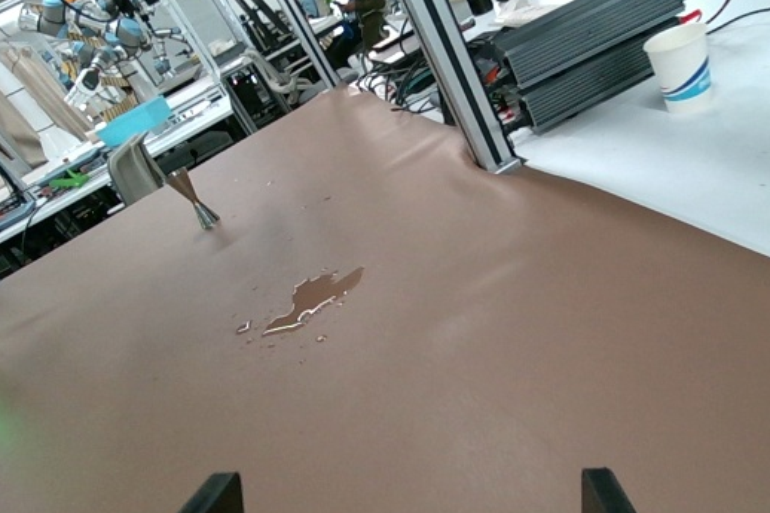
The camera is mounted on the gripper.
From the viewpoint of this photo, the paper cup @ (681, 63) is 63.7 cm away.
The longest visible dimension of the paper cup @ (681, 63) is 10.2 cm.
